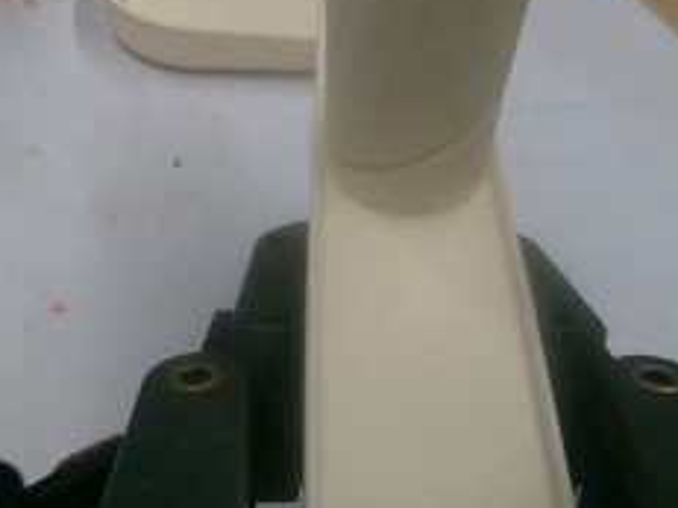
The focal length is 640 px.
The estimated distance from the surface at (476, 160) to the surface at (245, 77) is 164 mm.
Measured in 3D, the distance from the surface at (638, 227) to the surface at (565, 7) is 154 mm.
The depth of the surface at (327, 488) is 69 mm.
